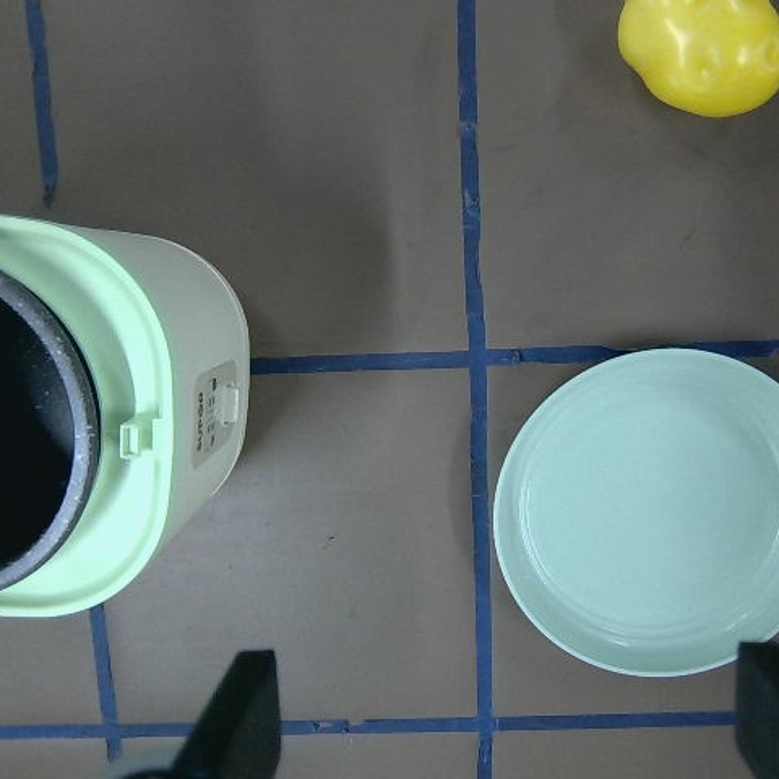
Prompt: Q: in the gripper frame, how should the end effector translate to align with the rice cooker?
a: right: 15 cm, up: 3 cm
b: left: 15 cm, up: 3 cm
c: right: 15 cm, down: 3 cm
d: left: 15 cm, down: 3 cm
Response: b

Prompt: Should the hand be moved left or right to match up with the green plate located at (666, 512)?
a: right
b: left
Response: a

Prompt: Using the camera on my hand, how far up or down is the small latch button from where I point?
a: up: 3 cm
b: down: 3 cm
Response: a

Prompt: How far is the yellow pepper from where the fingertips are?
a: 66 cm
b: 33 cm
Response: b

Prompt: Given the gripper's current pointing direction, how far ahead of the fingertips is the green plate?
a: 116 cm
b: 58 cm
c: 29 cm
d: 231 cm
Response: c

Prompt: Need the left-right offset of the small latch button wrt the fingertips.
a: left: 12 cm
b: right: 12 cm
Response: a

Prompt: Project the fingertip-to-rice cooker vector onto the approach axis: how long is it?
a: 3 cm
b: 23 cm
c: 12 cm
d: 6 cm
Response: c

